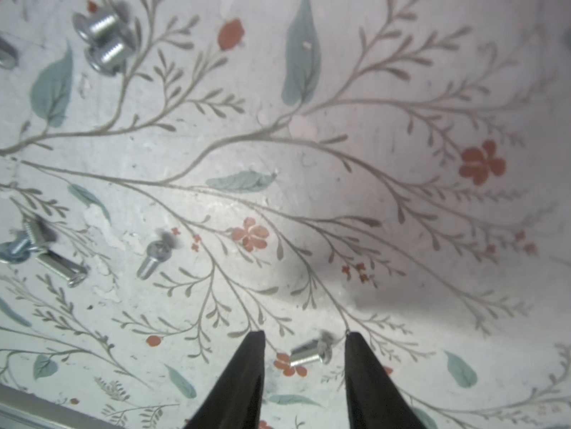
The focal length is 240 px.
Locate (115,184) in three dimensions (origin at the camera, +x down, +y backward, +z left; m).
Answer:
(-0.012, -0.109, 0.073)

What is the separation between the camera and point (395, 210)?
0.291ft

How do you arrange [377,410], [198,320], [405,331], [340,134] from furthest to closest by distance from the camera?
1. [198,320]
2. [405,331]
3. [340,134]
4. [377,410]

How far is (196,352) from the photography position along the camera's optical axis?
5.70 inches

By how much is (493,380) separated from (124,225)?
0.620 feet

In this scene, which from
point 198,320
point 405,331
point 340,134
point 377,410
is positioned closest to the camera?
point 377,410

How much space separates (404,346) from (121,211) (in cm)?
14.5

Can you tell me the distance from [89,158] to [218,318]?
90 mm

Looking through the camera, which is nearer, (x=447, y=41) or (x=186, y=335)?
(x=447, y=41)

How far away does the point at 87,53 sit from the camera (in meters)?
0.085

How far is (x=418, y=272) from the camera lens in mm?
96

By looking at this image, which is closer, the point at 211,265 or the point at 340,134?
the point at 340,134

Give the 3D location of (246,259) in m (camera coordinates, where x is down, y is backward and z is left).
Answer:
(0.019, -0.111, 0.017)

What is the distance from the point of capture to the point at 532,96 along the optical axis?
0.219ft

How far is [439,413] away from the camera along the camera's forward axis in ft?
0.414

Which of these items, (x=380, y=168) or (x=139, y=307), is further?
(x=139, y=307)

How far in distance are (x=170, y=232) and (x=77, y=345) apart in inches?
4.50

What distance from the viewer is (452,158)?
7.8 cm

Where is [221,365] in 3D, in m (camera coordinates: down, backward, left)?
(0.082, -0.145, 0.037)

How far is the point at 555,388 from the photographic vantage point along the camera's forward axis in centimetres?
10.5

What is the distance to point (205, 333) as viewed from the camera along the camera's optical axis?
137 mm

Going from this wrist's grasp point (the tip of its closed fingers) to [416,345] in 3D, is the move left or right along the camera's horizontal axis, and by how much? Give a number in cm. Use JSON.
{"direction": "right", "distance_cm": 5.5}

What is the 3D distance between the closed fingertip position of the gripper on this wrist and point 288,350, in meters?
0.038

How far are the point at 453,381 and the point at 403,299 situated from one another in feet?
0.183

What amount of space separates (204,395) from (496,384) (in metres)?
0.167

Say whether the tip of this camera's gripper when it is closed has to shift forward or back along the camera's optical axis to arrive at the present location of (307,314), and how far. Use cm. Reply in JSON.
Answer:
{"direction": "forward", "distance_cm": 2.1}

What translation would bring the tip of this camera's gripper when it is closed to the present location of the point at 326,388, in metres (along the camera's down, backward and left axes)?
(0.043, -0.040, -0.016)
